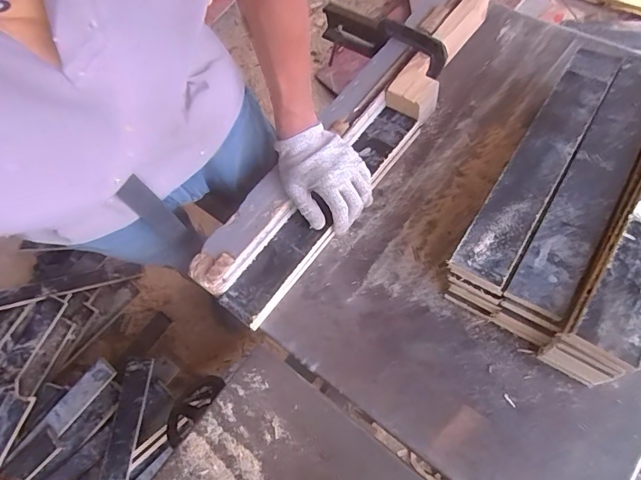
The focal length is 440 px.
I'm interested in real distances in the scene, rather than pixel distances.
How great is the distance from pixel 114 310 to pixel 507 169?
1.344 meters

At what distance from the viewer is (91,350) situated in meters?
1.505

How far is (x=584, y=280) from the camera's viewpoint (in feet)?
1.597

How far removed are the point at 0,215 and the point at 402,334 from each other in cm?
45.9

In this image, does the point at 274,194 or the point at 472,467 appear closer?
the point at 472,467

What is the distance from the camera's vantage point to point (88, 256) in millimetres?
1586

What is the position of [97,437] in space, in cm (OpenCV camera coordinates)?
(-58.2, 51.7, 114.6)

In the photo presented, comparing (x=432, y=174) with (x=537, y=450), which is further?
(x=432, y=174)

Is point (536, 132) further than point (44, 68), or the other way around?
point (536, 132)

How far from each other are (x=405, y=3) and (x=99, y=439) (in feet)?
6.375

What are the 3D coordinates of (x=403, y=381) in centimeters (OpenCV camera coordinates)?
(10.5, 18.0, 55.6)

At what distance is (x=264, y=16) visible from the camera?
0.477 meters

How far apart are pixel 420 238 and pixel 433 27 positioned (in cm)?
36.7

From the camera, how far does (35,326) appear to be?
1.401 m

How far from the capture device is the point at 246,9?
48.5 cm

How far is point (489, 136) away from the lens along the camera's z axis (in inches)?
27.76

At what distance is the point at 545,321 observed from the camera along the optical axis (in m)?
0.487

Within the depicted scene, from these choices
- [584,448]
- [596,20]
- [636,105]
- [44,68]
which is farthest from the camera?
[596,20]

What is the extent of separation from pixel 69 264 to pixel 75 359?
13.31 inches

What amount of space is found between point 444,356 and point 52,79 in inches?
19.76

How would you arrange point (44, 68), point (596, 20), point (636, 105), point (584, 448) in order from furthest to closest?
1. point (596, 20)
2. point (636, 105)
3. point (584, 448)
4. point (44, 68)

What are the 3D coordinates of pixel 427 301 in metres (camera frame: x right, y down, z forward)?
(0.147, 0.084, 0.600)

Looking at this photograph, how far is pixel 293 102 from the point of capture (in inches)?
22.28
